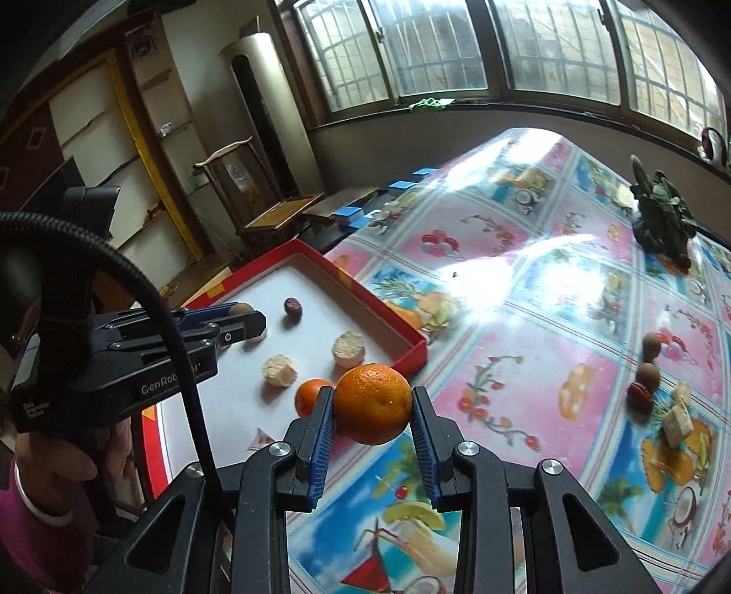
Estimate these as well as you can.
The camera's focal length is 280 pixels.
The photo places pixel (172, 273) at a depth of 66.4 in.
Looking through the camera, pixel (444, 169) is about 16.0 in away.
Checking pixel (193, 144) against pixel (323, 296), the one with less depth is pixel (323, 296).
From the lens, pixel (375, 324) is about 10.6 in away.
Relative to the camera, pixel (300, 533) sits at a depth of 6.0 in.
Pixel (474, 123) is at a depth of 39.5 in.
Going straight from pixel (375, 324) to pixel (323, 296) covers 3.1 in.
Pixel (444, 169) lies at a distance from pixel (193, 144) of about 70.8 in.
